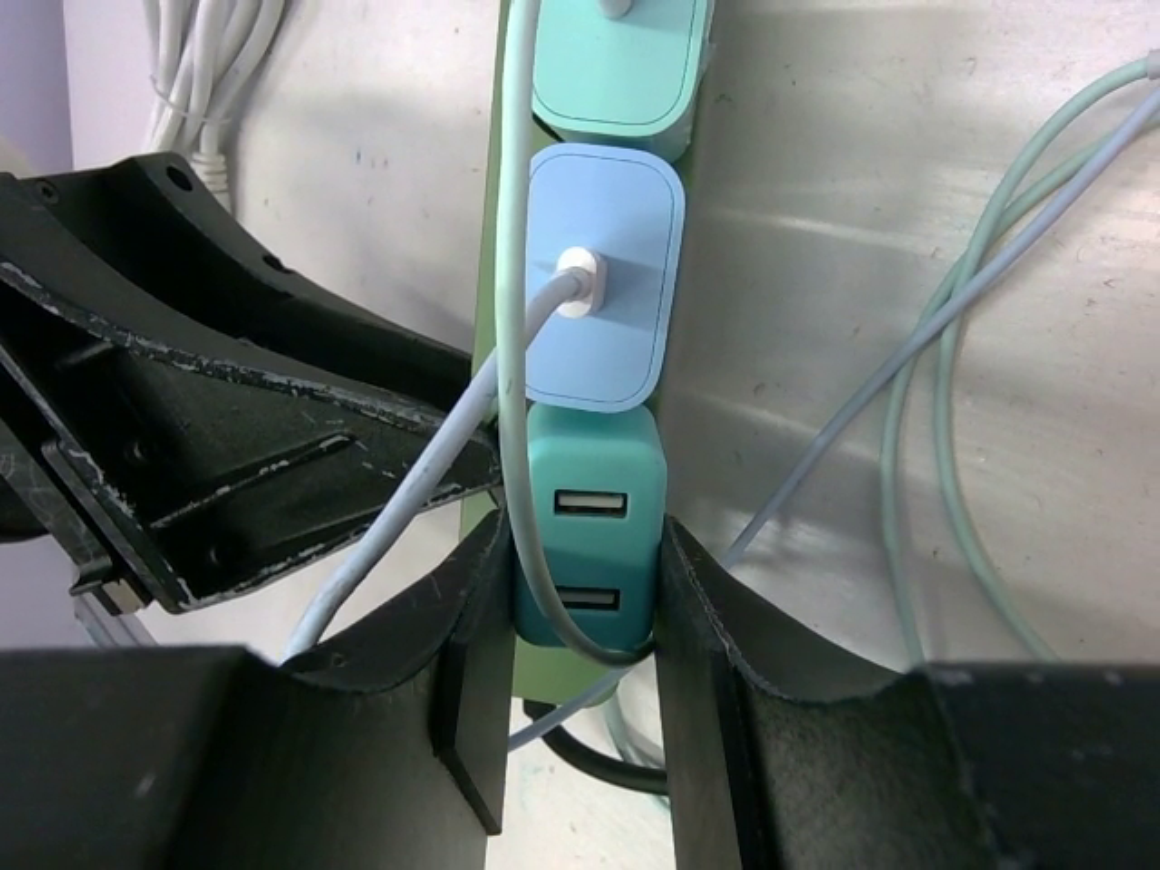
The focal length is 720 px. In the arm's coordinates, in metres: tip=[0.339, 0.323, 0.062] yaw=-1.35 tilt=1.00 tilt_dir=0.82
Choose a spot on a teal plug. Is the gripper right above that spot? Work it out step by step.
Teal plug: pixel (599, 463)
Where the gripper would land: (721, 497)
Offset right in the picture ≈ 0.017 m (measured parallel to the ground, though from here the point appears left of the landing spot)
Offset up in the picture ≈ 0.018 m
Picture right, in the arm's axes = (cos(yaw), sin(yaw)) = (cos(-1.35), sin(-1.35)) = (0.219, -0.976)
Picture up, in the arm's axes = (-sin(yaw), cos(yaw)) = (0.976, 0.219)
Move = offset right · picture right + offset up · picture up = 0.017 · (0.219, -0.976) + 0.018 · (0.976, 0.219) = (0.021, -0.013) m
Target = tip + move = (0.339, 0.323) + (0.021, -0.013) = (0.360, 0.310) m
Distance to move = √(0.021² + (-0.013)²) = 0.025 m
Lined up (within 0.02 m)? 0.025 ≥ 0.02, so no
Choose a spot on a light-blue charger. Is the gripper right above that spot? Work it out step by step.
Light-blue charger: pixel (606, 200)
Where the gripper would land: (721, 497)
Offset right in the picture ≈ 0.017 m (measured parallel to the ground, though from here the point appears left of the landing spot)
Offset up in the picture ≈ 0.063 m
Picture right, in the arm's axes = (cos(yaw), sin(yaw)) = (cos(-1.35), sin(-1.35)) = (0.219, -0.976)
Picture up, in the arm's axes = (-sin(yaw), cos(yaw)) = (0.976, 0.219)
Move = offset right · picture right + offset up · picture up = 0.017 · (0.219, -0.976) + 0.063 · (0.976, 0.219) = (0.065, -0.003) m
Target = tip + move = (0.339, 0.323) + (0.065, -0.003) = (0.404, 0.320) m
Distance to move = √(0.065² + (-0.003)²) = 0.065 m
Lined up (within 0.02 m)? 0.065 ≥ 0.02, so no
